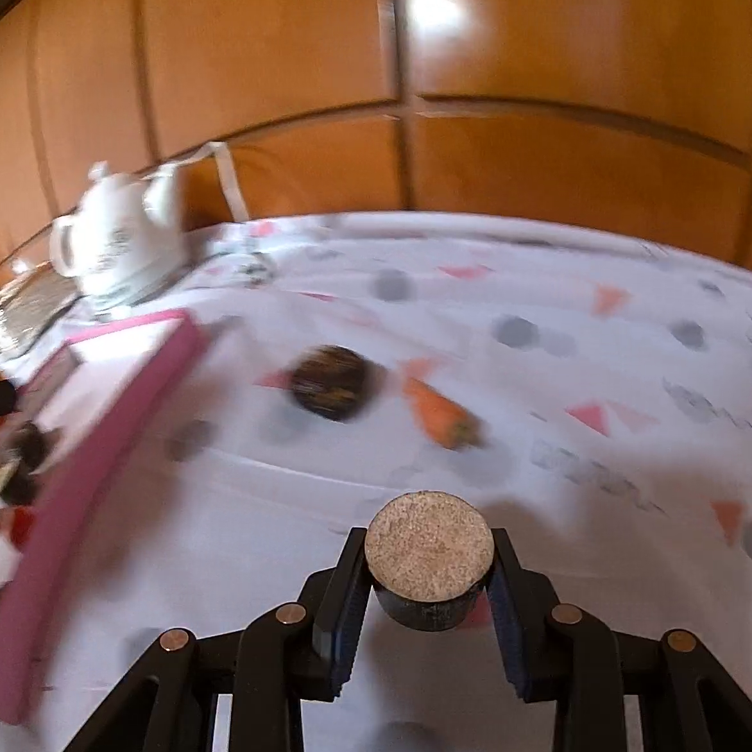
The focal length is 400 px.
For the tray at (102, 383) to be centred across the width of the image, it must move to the right.
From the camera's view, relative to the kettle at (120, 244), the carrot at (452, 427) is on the right.
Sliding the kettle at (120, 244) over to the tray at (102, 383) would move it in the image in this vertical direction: down.
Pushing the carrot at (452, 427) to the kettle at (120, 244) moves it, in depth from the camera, farther
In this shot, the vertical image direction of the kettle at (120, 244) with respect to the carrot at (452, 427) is up.
